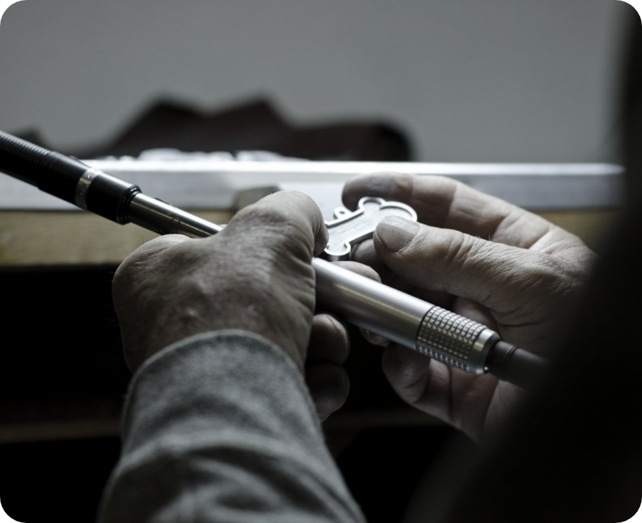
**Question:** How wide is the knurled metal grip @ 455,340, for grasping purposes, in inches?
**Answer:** My estimate is 0.8 inches.

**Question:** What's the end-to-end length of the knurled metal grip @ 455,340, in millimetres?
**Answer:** Around 31 millimetres, longest side.

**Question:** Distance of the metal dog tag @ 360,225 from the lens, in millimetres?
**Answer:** Around 513 millimetres.

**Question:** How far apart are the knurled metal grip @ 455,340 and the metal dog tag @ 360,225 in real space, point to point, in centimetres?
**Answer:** Roughly 11.2 centimetres.

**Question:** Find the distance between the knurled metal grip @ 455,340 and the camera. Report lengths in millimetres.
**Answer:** About 421 millimetres.

